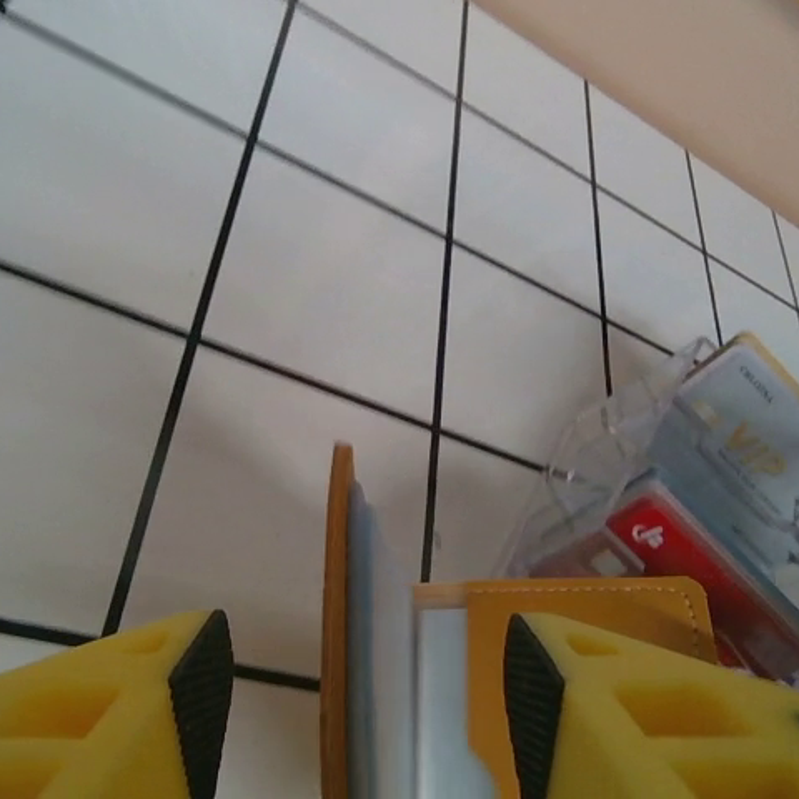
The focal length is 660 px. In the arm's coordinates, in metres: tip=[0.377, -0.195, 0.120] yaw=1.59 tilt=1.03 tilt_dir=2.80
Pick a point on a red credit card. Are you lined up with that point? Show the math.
Red credit card: at (758, 640)
Going straight down, the gripper lands at: (161, 687)
Gap right in the picture ≈ 0.192 m
Gap up in the picture ≈ 0.018 m
Picture right, in the arm's axes = (cos(yaw), sin(yaw)) = (cos(1.59), sin(1.59)) = (-0.019, 1.000)
Picture up, in the arm's axes = (-sin(yaw), cos(yaw)) = (-1.000, -0.019)
Move = gap right × picture right + gap up × picture up = 0.192 × (-0.019, 1.000) + 0.018 × (-1.000, -0.019) = (-0.022, 0.192) m
Target = tip + move = (0.377, -0.195) + (-0.022, 0.192) = (0.355, -0.003) m
Length of the move = √((-0.022)² + 0.192²) = 0.193 m
Lined up (within 0.02 m)? 0.193 ≥ 0.02, so no
